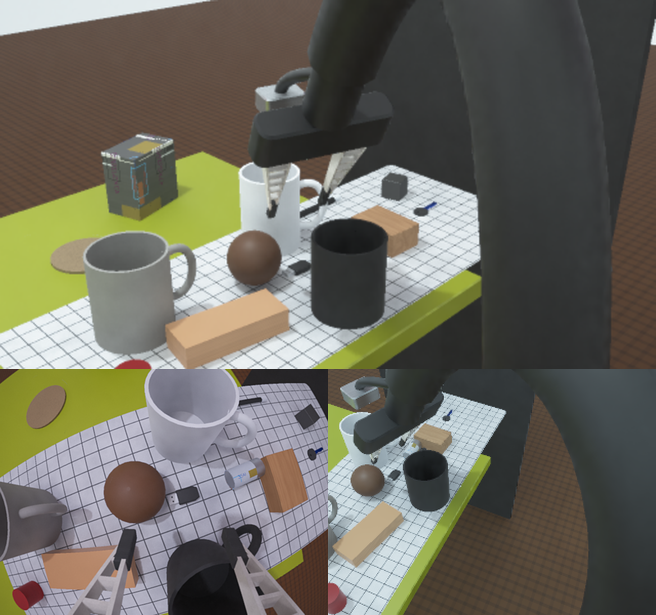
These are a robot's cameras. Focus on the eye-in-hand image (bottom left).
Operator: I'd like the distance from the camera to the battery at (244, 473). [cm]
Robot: 19.7cm
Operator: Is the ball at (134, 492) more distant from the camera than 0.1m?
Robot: yes
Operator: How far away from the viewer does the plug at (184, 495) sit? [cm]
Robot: 21.2cm
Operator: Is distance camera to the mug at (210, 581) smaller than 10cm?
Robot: no
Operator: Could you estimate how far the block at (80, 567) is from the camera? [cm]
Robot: 18.5cm
